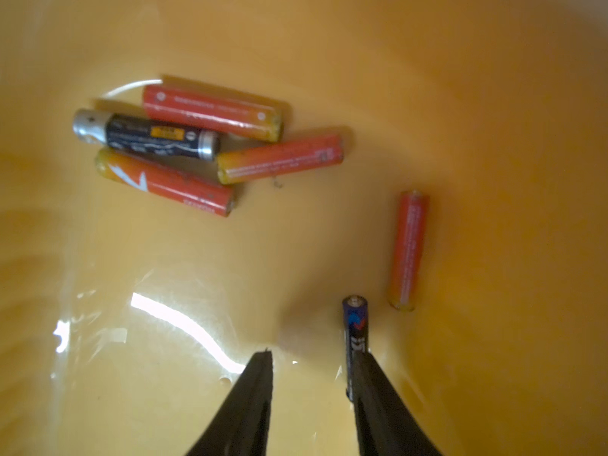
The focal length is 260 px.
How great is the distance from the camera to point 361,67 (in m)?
0.091

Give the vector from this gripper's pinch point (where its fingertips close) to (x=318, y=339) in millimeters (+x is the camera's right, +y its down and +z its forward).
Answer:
(3, -3, 16)

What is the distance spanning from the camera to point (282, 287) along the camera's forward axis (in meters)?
0.106

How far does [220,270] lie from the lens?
4.07 inches

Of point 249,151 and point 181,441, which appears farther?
point 181,441

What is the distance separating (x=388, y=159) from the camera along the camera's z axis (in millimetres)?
98

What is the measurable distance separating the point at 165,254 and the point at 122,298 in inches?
0.94

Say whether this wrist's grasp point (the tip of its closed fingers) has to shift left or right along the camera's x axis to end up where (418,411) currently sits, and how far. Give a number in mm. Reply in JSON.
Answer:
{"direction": "right", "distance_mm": 38}

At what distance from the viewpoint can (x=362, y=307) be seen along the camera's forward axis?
0.104 meters

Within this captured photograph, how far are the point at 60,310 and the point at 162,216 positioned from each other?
5.2 centimetres

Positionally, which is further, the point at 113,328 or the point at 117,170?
the point at 113,328

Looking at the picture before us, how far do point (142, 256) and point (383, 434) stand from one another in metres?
0.098

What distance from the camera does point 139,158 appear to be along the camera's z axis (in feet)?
0.281

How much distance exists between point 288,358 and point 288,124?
0.091 meters

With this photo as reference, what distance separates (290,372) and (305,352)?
11 mm

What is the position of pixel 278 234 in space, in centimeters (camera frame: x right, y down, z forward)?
(-1.0, 0.2, 10.2)

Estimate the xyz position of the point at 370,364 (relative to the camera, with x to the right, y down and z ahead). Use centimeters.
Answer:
(2.3, 4.3, 8.6)

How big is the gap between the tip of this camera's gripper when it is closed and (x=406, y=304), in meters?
0.043

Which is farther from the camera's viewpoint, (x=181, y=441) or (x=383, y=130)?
(x=181, y=441)

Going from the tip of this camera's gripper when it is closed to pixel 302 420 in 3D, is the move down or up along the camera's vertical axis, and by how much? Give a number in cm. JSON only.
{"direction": "down", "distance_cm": 3.6}

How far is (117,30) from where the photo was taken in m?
0.082

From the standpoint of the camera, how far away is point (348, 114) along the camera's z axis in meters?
0.094

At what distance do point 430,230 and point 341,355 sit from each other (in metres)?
0.065

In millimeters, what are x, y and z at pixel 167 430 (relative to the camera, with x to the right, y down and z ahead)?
(-60, 83, 116)

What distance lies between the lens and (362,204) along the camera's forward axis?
0.333ft
